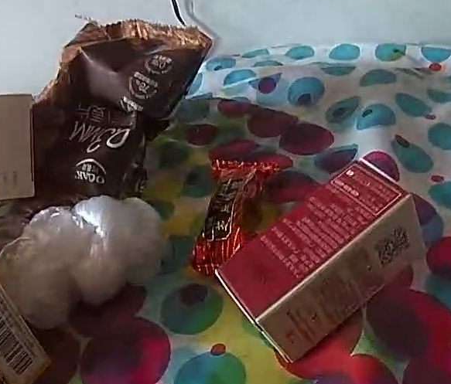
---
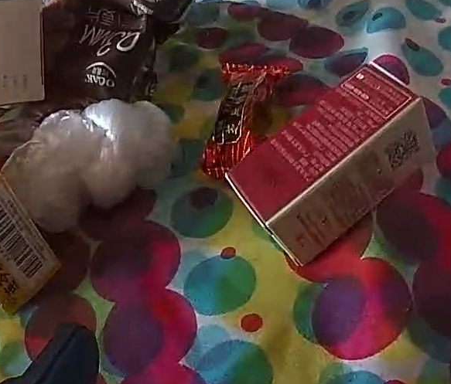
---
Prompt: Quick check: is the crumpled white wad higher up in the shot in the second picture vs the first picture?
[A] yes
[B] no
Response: A

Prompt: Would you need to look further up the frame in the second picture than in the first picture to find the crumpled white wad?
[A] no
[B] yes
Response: B

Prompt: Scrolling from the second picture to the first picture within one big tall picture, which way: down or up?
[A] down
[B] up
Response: B

